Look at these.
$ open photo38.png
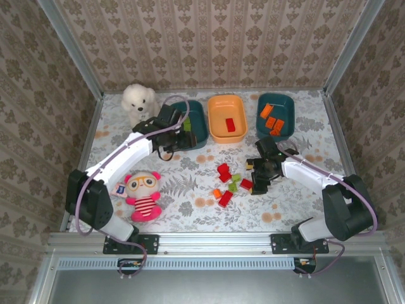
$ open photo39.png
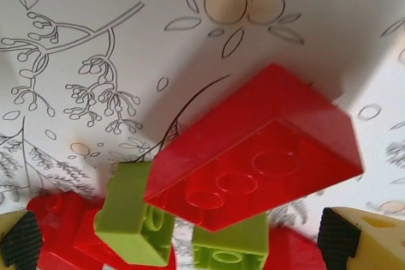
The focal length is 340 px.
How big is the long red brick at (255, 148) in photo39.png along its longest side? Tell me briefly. Maybe 6.7 cm.
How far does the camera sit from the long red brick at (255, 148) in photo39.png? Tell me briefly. It's about 8.7 cm away.
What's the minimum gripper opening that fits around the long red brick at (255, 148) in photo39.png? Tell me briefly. Maybe 3.8 cm.
